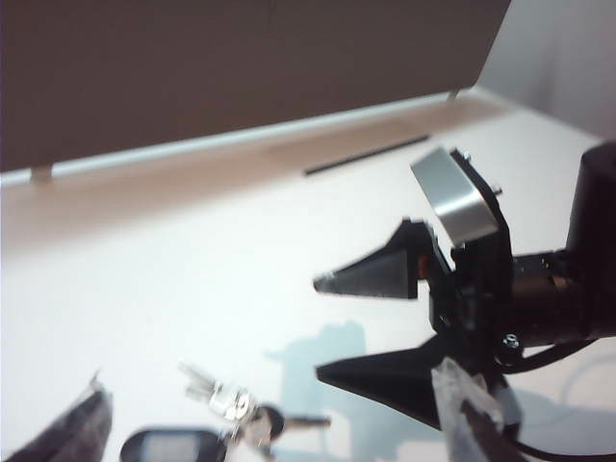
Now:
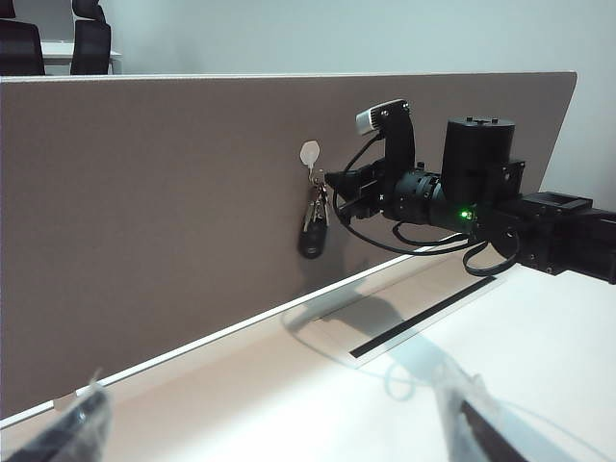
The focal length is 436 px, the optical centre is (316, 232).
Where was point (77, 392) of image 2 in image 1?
[55, 164]
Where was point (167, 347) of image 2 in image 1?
[138, 142]
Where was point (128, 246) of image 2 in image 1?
[105, 22]
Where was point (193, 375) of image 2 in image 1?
[162, 170]
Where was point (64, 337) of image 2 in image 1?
[44, 102]
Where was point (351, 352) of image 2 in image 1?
[303, 170]
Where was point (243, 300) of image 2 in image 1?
[207, 113]
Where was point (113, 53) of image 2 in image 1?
out of view
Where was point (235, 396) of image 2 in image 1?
[200, 186]
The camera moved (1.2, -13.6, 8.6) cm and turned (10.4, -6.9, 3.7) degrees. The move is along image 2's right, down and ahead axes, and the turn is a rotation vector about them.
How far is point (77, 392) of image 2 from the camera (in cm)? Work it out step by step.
Same point in image 1: (55, 164)
Lens distortion: small
With the camera's turn undone = (55, 164) rotated by (-10.4, 6.9, -3.7) degrees = (123, 260)
Shift in y = 260 - 392 = -132 px
Pixels from centre = 260 - 232 = 28 px
Depth = (focal length * move down - pixels from centre * move ahead) / shift = (436 * (-13.6) - 28 * 8.6) / (-132) = (-5929.6 - 240.8) / (-132) = -6170.4 / (-132) = 46.7 cm
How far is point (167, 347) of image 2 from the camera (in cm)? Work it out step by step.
Same point in image 1: (138, 142)
Lens distortion: small
With the camera's turn undone = (138, 142) rotated by (-10.4, 6.9, -3.7) degrees = (197, 234)
Shift in y = 234 - 347 = -113 px
Pixels from centre = 234 - 232 = 2 px
Depth = (focal length * move down - pixels from centre * move ahead) / shift = (436 * (-13.6) - 2 * 8.6) / (-113) = (-5929.6 - 17.2) / (-113) = -5946.8 / (-113) = 52.6 cm
